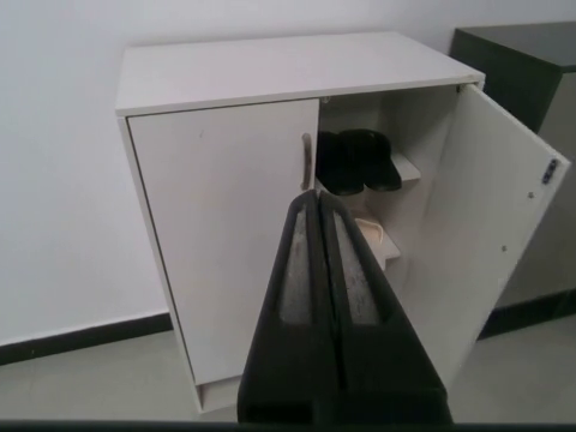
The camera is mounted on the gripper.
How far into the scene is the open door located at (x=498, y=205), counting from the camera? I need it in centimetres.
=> 47.6 centimetres
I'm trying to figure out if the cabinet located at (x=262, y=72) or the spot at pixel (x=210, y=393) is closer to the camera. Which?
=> the cabinet located at (x=262, y=72)
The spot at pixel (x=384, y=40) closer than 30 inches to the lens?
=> yep
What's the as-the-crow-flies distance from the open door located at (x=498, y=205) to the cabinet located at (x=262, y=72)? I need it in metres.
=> 0.323 metres
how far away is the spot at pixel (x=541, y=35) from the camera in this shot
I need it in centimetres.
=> 64.3 centimetres
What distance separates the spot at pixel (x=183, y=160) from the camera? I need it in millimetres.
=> 422 millimetres
